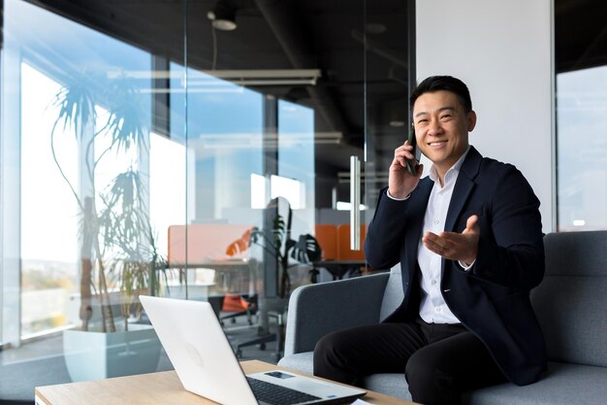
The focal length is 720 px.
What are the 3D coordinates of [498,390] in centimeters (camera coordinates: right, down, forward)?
(53, 51, 196)

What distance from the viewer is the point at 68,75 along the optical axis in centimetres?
411

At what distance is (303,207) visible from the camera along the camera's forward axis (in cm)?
428

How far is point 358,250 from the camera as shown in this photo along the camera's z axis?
4.23 metres

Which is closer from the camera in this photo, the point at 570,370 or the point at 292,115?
the point at 570,370

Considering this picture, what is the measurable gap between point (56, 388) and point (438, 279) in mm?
1152

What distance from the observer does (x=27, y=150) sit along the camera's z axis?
4.06 metres

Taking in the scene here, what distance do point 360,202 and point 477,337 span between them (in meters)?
2.21

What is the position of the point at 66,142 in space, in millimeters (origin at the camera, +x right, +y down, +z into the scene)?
(-1356, -344, 4098)

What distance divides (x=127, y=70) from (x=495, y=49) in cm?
208

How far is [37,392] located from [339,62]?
9.93ft

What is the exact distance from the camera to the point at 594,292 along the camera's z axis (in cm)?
230

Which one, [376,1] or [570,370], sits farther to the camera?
[376,1]

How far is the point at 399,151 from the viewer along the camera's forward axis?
2205 mm

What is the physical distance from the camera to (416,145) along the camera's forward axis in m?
2.31

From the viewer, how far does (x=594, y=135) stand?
363 centimetres

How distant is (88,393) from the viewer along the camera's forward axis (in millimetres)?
1710

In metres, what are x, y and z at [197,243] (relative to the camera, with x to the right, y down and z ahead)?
(-0.62, 0.24, 4.21)

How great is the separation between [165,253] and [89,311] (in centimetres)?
53

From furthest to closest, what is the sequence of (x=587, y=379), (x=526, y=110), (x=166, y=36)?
(x=166, y=36) → (x=526, y=110) → (x=587, y=379)

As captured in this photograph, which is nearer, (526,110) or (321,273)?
(526,110)

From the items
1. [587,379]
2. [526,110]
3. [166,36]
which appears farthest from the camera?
[166,36]

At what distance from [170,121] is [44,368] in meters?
1.57
